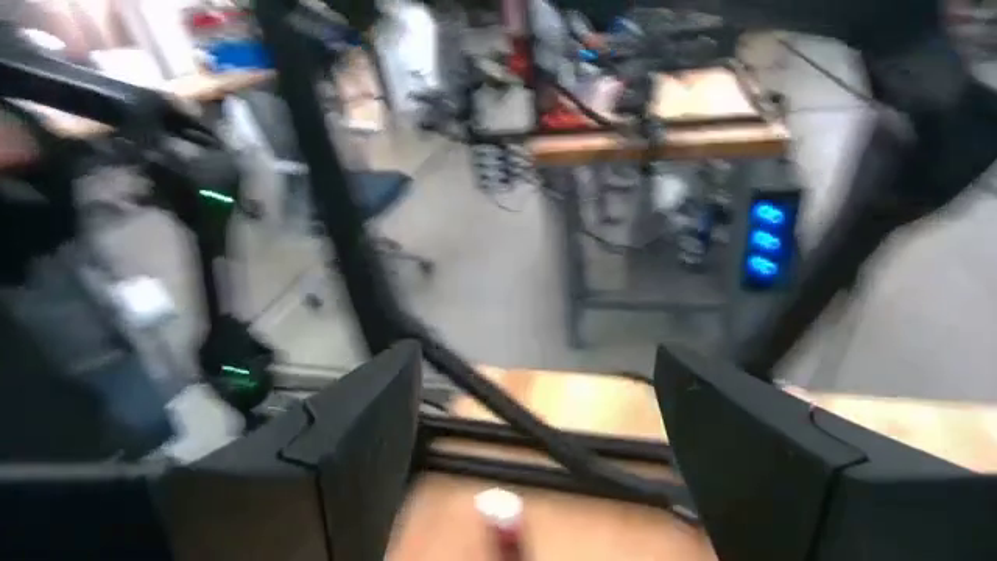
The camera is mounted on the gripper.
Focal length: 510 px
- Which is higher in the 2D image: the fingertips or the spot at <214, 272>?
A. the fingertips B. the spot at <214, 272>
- B.
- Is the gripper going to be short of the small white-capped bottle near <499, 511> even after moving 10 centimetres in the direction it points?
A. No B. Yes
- B.
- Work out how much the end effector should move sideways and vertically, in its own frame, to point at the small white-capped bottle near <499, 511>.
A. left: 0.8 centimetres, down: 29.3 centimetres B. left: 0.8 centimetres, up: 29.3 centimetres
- A.
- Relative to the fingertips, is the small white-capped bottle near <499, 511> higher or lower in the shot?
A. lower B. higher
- A.
